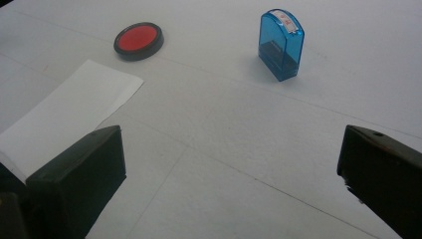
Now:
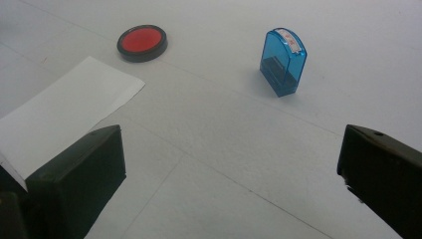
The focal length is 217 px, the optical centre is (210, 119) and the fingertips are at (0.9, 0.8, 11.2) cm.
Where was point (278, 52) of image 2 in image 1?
[275, 35]
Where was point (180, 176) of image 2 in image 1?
[184, 170]
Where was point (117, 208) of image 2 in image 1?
[124, 205]
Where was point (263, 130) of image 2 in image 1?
[265, 117]
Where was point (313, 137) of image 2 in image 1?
[317, 120]
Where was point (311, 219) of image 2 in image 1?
[319, 203]
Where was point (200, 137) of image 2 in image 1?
[202, 129]
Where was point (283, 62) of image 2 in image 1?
[280, 44]
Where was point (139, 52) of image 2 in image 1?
[136, 50]
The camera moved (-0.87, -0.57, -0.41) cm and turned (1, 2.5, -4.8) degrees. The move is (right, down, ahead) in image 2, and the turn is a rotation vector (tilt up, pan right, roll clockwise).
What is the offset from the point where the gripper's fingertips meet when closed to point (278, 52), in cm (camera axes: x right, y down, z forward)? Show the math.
Match in image 1: (275, 35)
Lens distortion: small
Corrected for the turn = (275, 35) rotated by (-1, -2.5, 4.8) degrees = (271, 46)
Shift in x = 271 - 278 = -7 px, too small to triangulate
Depth: about 21.4 cm
Right of the camera = (x - centre x) * depth / focal length = (278 - 210) * 21.4 / 217 = 6.7 cm
Down from the camera = (y - centre y) * depth / focal length = (52 - 119) * 21.4 / 217 = -6.6 cm
Offset = (right, down, depth) - fingertips = (6.7, -6.6, 21.4) - (0.9, 0.8, 11.2) = (5.8, -7.4, 10.2) cm
Would the fingertips close on that exact spot? no
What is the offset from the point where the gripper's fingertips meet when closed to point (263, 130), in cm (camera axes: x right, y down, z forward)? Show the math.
Match in image 1: (265, 117)
Lens distortion: small
Corrected for the turn = (265, 117) rotated by (-1, -2.5, 4.8) degrees = (255, 125)
Shift in x = 255 - 263 = -8 px, too small to triangulate
Depth: about 21.5 cm
Right of the camera = (x - centre x) * depth / focal length = (263 - 210) * 21.5 / 217 = 5.3 cm
Down from the camera = (y - centre y) * depth / focal length = (130 - 119) * 21.5 / 217 = 1.1 cm
Offset = (right, down, depth) - fingertips = (5.3, 1.1, 21.5) - (0.9, 0.8, 11.2) = (4.4, 0.3, 10.3) cm
Would the fingertips close on that exact spot? no
